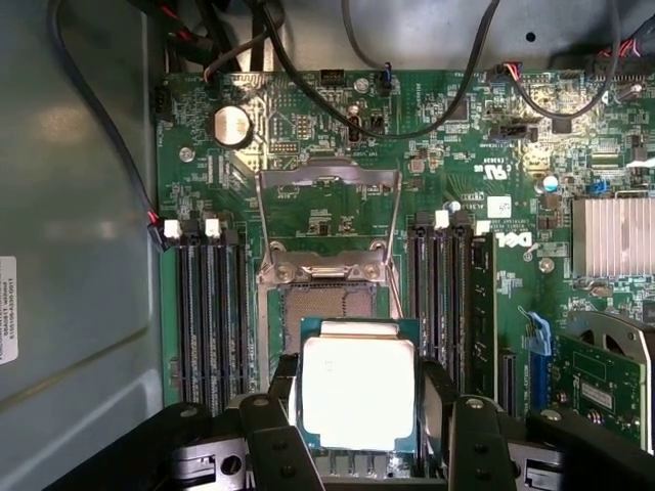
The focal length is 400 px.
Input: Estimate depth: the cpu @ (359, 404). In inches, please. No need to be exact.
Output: 5
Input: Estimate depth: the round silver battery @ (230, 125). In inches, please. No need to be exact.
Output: 8
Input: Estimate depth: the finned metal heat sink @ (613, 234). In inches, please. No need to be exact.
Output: 8
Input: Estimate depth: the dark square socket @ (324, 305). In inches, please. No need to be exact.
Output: 8
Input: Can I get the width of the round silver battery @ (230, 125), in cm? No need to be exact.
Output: 2
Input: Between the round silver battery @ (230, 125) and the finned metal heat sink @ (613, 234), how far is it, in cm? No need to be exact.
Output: 21
